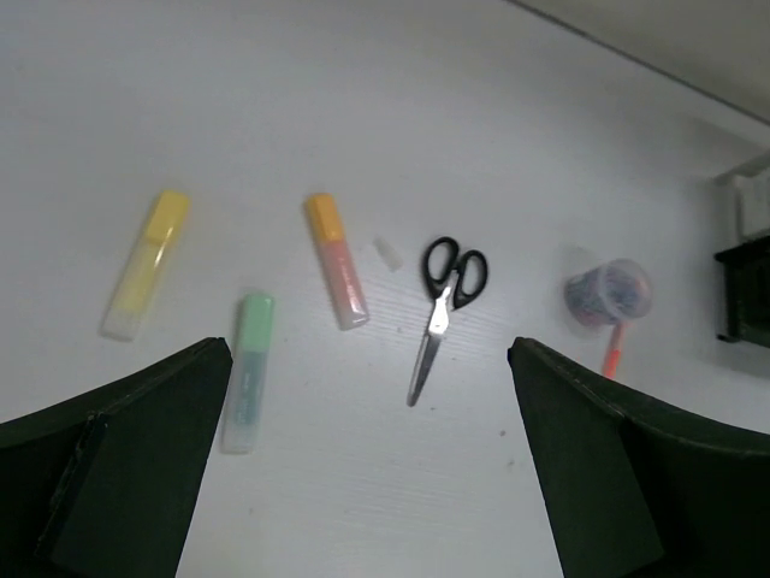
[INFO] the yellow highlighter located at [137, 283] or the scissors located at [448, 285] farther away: the scissors
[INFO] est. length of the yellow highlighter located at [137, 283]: 4.7 in
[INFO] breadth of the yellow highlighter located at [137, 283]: 0.9 in
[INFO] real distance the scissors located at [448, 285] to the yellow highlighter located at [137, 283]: 10.0 in
